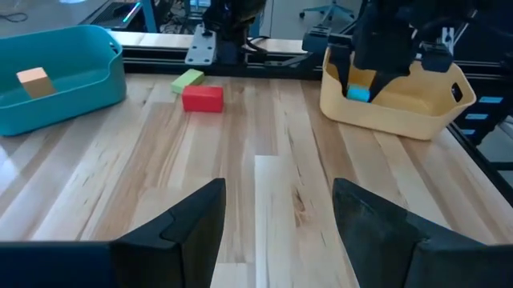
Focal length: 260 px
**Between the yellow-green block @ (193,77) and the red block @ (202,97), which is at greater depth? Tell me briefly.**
The yellow-green block.

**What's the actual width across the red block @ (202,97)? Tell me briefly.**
Around 4.0 cm, I'd say.

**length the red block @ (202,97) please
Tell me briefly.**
Probably 6.2 cm.

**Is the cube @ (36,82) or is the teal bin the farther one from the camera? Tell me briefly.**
The more distant is the teal bin.

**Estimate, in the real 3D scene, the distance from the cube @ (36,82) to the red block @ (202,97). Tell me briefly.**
About 22.0 cm, straight-line.

